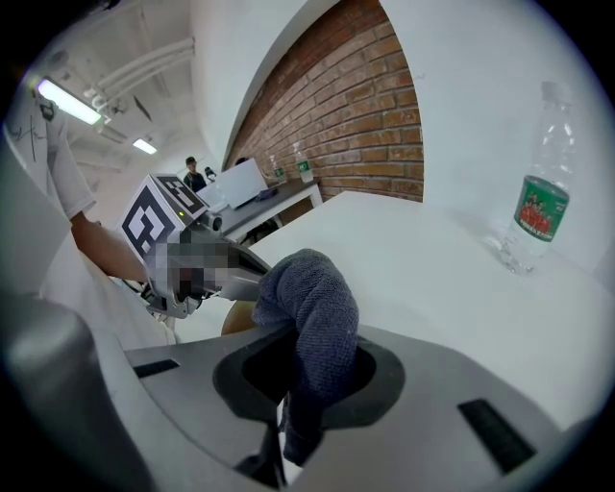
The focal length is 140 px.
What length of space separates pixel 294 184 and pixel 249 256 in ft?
2.72

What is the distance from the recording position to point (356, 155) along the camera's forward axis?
52.6 centimetres

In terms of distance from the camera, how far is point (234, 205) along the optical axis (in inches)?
34.92

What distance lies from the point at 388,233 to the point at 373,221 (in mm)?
52

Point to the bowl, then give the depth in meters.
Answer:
(238,318), 0.135 meters

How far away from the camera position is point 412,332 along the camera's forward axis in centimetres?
12.0

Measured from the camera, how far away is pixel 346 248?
0.834 feet

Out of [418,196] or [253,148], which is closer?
[418,196]

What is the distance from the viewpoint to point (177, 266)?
102 millimetres

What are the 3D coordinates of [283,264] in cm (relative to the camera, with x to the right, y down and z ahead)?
(-2.1, 1.4, 11.0)

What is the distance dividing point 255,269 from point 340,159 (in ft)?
2.10

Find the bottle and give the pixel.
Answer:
[533, 207]

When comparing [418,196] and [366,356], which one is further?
[418,196]

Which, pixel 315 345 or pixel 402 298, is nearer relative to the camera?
pixel 315 345

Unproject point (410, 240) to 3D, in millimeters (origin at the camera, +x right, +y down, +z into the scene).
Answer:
(165, -10, 214)

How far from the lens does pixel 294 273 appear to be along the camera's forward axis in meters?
0.10

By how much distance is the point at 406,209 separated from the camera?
28.0cm

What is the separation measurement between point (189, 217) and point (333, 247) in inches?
8.76

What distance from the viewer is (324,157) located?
26.53 inches
